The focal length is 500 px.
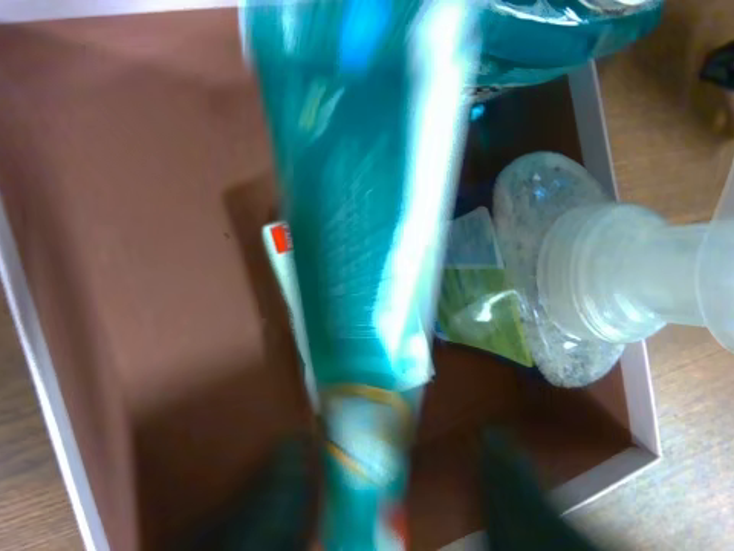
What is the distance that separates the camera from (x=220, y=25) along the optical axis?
0.224 meters

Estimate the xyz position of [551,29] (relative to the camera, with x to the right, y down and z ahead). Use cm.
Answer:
(4.8, -6.4, 12.6)

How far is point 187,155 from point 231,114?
2.7cm

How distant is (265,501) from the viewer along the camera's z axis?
0.066 meters

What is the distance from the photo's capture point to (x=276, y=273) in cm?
23.4

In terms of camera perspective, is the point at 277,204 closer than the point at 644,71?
Yes

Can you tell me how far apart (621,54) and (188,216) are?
0.270 meters

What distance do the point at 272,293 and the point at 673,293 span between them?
0.166 m

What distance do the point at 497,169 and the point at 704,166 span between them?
0.174m

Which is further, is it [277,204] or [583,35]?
[277,204]

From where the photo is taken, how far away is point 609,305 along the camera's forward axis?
5.32 inches

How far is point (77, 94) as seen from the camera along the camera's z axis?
0.207 metres

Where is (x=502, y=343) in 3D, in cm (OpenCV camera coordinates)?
(5.0, 2.5, 17.9)

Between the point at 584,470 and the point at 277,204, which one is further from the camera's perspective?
the point at 277,204

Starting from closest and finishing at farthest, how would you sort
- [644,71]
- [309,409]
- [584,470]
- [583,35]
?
1. [583,35]
2. [584,470]
3. [309,409]
4. [644,71]

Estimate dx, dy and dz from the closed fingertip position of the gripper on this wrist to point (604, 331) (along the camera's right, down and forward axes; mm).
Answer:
(64, -18, 44)

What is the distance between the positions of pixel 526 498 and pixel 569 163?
0.428ft

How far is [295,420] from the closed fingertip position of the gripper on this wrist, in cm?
15.1

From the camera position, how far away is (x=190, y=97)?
8.65 inches

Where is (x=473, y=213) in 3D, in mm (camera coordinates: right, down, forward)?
(38, -22, 176)

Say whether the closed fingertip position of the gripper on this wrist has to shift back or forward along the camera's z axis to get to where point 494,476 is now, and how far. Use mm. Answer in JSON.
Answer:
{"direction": "back", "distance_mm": 23}

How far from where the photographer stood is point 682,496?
32.1 centimetres

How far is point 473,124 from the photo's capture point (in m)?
0.256

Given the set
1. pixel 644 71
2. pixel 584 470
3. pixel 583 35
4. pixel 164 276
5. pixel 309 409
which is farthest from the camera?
pixel 644 71

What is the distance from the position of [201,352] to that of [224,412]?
29mm

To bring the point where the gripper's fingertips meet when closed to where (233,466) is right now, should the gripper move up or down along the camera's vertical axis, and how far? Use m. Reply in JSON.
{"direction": "down", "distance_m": 0.053}

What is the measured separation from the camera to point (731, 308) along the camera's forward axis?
0.327 ft
